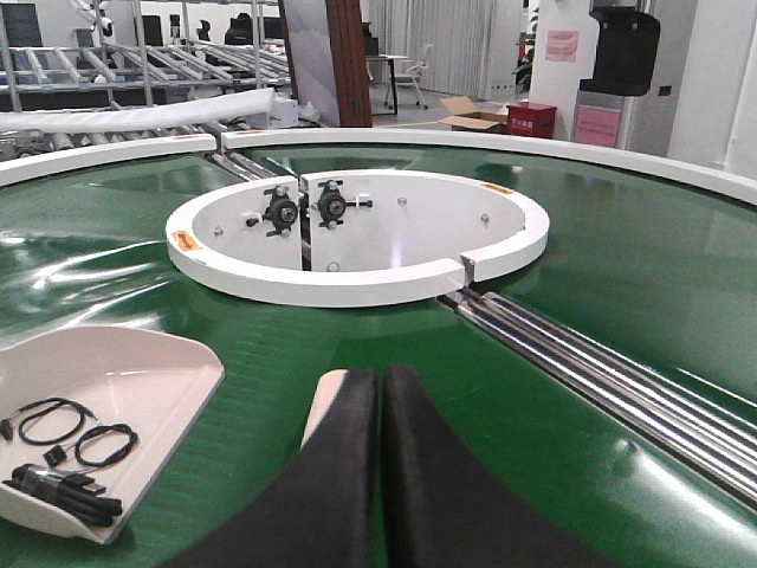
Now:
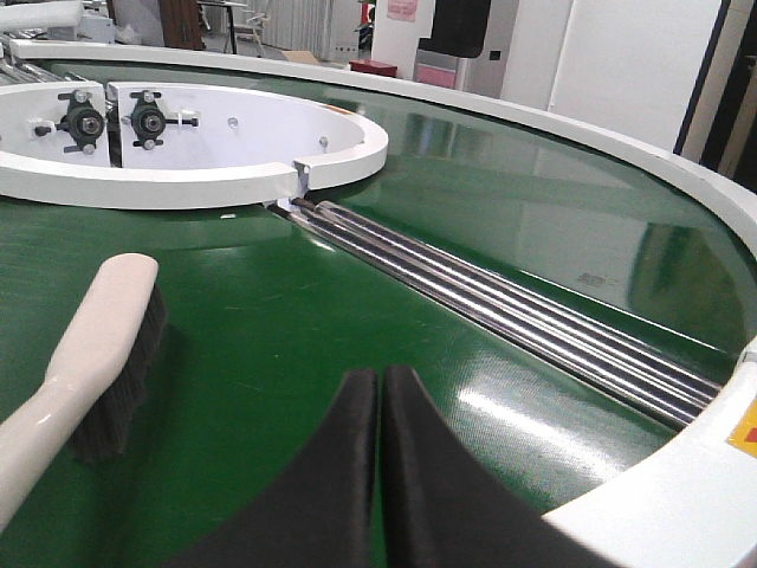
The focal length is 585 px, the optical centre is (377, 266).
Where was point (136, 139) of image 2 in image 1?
[322, 220]
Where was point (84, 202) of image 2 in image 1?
[293, 302]
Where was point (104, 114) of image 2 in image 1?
[298, 202]
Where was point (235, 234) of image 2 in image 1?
[412, 329]
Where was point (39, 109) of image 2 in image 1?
[250, 204]
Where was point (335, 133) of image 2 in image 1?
[496, 211]
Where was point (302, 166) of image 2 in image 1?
[468, 260]
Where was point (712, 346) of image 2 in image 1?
out of view
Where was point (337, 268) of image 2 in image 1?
[503, 367]
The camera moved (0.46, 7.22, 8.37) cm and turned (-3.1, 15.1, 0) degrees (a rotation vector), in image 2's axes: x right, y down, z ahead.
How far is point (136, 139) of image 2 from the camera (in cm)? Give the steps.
In image 1: (322, 220)
Lens distortion: small
With the camera's turn undone = (322, 220) rotated by (3.1, -15.1, 0) degrees = (158, 184)
Shift in y = 184 - 139 = 45 px
Pixels from centre = 184 - 266 = -82 px
Depth = (focal length · move down - pixels from centre · move ahead) / shift = (585 · 7.22 - (-82) · 8.37) / 45 = (4223.7 - (-686.34)) / 45 = 4910.04 / 45 = 109.1 cm
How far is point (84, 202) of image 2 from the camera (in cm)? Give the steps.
In image 1: (293, 302)
Lens distortion: small
With the camera's turn undone = (293, 302) rotated by (3.1, -15.1, 0) degrees = (126, 272)
Shift in y = 272 - 202 = 70 px
Pixels from centre = 272 - 266 = 6 px
Depth = (focal length · move down - pixels from centre · move ahead) / shift = (585 · 7.22 - 6 · 8.37) / 70 = (4223.7 - 50.22) / 70 = 4173.48 / 70 = 59.6 cm
